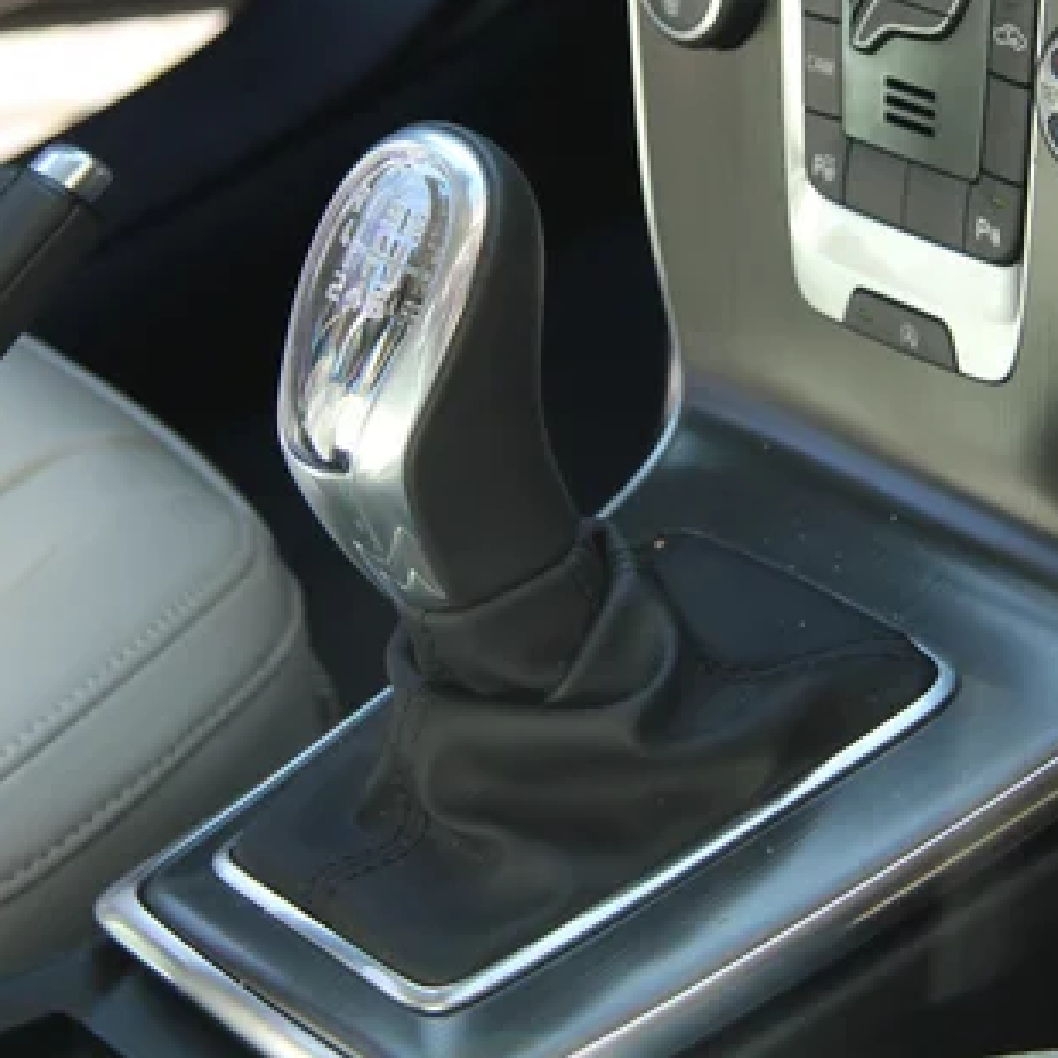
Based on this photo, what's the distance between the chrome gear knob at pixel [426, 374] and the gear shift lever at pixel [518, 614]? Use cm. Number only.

5.4

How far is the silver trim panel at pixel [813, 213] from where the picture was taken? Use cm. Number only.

89.2

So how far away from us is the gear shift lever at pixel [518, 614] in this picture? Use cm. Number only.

78.8

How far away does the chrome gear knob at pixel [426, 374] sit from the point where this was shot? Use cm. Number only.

76.9

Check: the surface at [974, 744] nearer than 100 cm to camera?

Yes.

